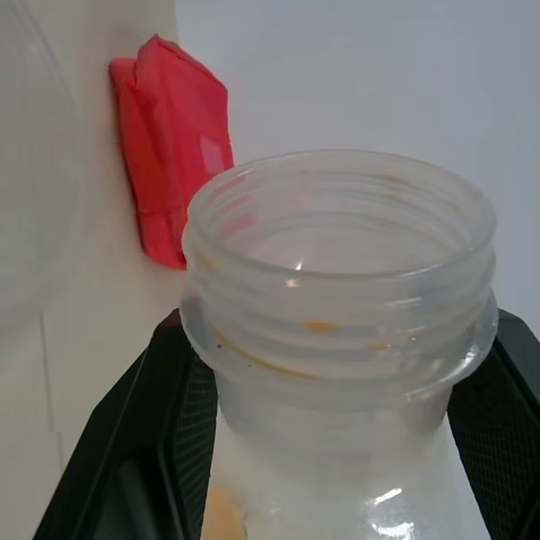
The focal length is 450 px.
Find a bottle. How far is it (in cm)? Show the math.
Position in the image: (311, 460)
Endpoints: (192, 345), (490, 345)
Size in pixels = 490 − 192 = 298 px
Real size ≈ 4.7 cm
Distance from the camera = focal length × real size / size in pixels = 450 × 4.7 / 298 = 7.1 cm
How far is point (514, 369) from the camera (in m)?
0.065
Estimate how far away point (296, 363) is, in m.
0.063
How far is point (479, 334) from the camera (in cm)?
7.0
